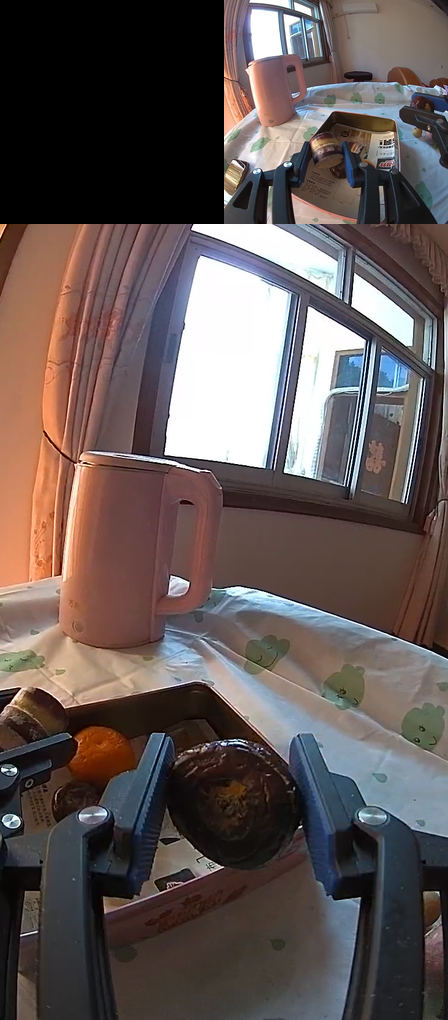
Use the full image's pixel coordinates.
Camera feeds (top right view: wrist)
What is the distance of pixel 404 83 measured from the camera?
110.2 cm

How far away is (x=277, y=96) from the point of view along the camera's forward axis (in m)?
0.273

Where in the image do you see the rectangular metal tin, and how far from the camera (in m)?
(327, 124), 0.224 m

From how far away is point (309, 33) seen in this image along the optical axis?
155.6cm

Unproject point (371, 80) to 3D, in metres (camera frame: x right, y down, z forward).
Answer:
(0.857, -0.740, 2.334)

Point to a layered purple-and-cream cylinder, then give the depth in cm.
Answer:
(326, 151), 9.1 cm

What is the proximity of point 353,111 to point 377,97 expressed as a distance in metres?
0.124

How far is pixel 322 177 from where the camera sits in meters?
0.147

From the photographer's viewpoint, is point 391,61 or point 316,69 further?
point 391,61

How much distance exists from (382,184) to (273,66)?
0.327 metres

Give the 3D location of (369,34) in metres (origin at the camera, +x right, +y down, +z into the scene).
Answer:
(0.801, -1.768, 1.823)

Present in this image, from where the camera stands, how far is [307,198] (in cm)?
11.1

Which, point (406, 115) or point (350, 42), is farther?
point (350, 42)

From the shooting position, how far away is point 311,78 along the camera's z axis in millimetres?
1645

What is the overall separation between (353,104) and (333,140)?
26.9cm

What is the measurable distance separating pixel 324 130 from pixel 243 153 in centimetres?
23.0

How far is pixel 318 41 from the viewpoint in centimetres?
184.9

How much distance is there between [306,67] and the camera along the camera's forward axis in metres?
1.481

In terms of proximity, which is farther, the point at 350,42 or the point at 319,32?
the point at 350,42
